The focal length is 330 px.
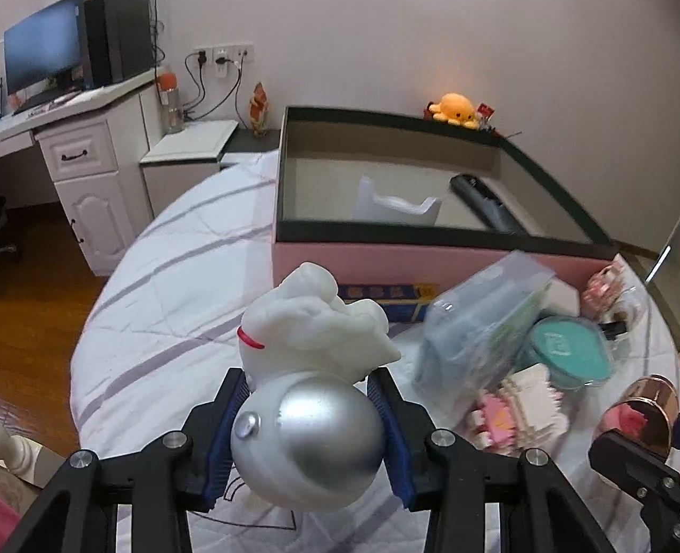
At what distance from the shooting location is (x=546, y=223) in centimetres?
30.0

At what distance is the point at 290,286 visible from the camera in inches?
3.69

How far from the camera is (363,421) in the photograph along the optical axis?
7.9 cm

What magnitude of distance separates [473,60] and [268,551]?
161.0cm

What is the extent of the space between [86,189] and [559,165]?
2.220 metres

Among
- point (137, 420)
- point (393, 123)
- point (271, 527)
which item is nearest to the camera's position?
point (271, 527)

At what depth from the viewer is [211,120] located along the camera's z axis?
124.5 cm

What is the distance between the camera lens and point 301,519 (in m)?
0.109

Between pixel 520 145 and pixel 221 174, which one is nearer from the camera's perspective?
pixel 221 174

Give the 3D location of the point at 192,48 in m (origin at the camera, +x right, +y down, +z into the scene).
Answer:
(-0.570, -0.953, 1.001)

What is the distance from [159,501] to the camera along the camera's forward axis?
48mm

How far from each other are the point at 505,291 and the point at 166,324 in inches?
7.31

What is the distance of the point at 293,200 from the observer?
27.8 cm

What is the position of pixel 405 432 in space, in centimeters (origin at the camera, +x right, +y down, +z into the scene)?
(1.9, 4.2, 8.0)

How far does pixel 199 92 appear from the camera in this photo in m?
1.139

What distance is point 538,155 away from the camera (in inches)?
56.97

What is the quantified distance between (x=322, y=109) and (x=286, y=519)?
1.199ft

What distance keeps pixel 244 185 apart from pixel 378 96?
1.204 metres

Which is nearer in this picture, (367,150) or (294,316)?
(294,316)

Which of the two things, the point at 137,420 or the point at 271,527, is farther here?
the point at 137,420

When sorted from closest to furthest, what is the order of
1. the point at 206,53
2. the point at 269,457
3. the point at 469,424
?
the point at 269,457 → the point at 469,424 → the point at 206,53

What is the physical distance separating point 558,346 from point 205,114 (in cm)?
147.1

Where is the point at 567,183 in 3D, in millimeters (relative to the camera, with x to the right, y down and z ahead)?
(1370, -562, 1557)
